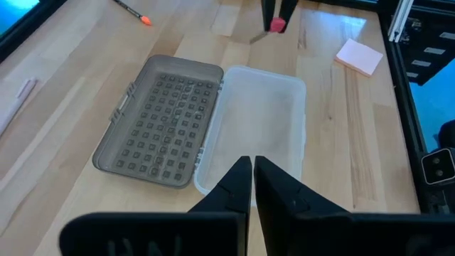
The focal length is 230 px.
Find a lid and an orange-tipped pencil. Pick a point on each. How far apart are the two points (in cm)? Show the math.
Lid: at (163, 122), depth ≈ 35.5 cm
Orange-tipped pencil: at (134, 11), depth ≈ 50.3 cm
Gap in the image plane ≈ 27.2 cm
Depth gap = 50.3 - 35.5 = 14.8 cm
Distance = √(gap in the image plane² + depth gap²) = √(27.2² + 14.8²) = 31.0 cm
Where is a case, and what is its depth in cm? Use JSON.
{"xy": [257, 122], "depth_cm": 37.6}
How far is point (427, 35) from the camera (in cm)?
58.3
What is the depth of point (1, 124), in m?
0.346
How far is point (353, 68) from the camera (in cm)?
45.8
